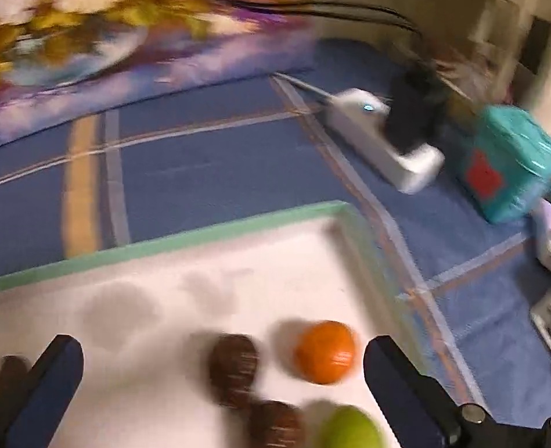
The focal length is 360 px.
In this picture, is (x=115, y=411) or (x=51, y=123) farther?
(x=51, y=123)

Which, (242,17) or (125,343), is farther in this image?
(242,17)

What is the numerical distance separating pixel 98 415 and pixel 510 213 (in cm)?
38.0

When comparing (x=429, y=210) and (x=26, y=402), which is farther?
(x=429, y=210)

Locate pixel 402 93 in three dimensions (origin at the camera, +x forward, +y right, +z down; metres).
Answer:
(0.264, 0.106, -0.105)

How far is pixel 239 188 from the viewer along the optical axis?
299 mm

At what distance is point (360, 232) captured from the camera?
24.9 cm

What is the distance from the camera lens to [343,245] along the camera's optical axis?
0.27m

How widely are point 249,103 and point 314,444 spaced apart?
329 millimetres

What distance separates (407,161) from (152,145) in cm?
23.8

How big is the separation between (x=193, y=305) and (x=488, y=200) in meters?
0.28

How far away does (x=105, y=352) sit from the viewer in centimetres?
20.7

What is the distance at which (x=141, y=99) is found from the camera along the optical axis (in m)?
0.37

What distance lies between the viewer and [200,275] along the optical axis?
9.74 inches

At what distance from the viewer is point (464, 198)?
1.032ft

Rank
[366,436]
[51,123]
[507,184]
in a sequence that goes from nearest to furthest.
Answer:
[366,436] → [507,184] → [51,123]

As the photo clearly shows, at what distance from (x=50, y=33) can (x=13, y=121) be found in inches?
4.49

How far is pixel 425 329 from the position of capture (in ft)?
0.77

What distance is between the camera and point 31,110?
32.0 cm

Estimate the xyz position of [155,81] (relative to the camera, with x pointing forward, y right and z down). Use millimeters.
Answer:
(365, -131, -164)

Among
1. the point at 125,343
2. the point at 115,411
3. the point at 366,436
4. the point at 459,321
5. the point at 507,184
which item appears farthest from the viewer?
the point at 507,184

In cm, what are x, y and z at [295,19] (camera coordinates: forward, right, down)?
(37.8, 3.2, -24.4)

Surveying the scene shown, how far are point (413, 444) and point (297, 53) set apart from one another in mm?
426
